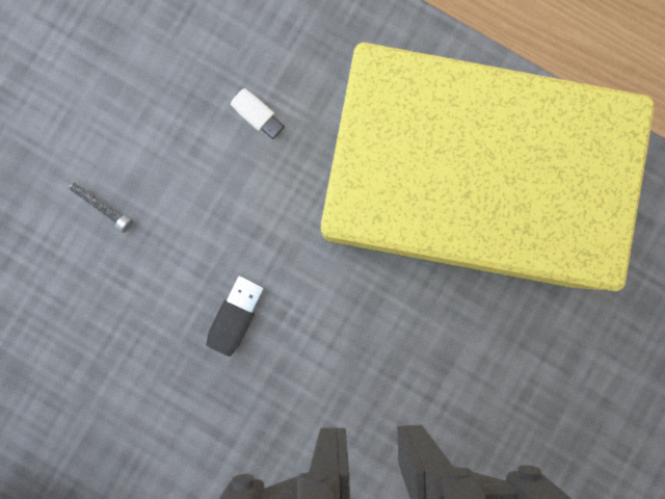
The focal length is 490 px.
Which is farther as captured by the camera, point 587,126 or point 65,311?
point 65,311

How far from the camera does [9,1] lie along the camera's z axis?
0.738 ft

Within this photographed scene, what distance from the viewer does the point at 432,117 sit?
0.182m

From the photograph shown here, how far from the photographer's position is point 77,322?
219mm

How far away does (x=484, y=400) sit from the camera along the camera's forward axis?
0.218m

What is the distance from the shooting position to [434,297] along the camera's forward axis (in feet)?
0.722

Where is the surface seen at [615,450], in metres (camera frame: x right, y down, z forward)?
(0.125, 0.089, 0.217)

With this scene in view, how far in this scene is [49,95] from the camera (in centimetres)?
22.3

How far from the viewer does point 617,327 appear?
0.220m

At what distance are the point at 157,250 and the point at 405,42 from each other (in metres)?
0.146

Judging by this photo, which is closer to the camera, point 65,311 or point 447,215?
point 447,215

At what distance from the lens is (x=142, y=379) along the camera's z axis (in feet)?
0.715

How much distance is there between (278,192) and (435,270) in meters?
0.078

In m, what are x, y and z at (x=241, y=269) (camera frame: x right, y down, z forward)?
(-0.041, 0.009, 0.220)

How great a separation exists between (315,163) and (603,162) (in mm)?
115

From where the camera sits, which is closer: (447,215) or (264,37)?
(447,215)

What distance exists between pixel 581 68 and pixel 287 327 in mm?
1184
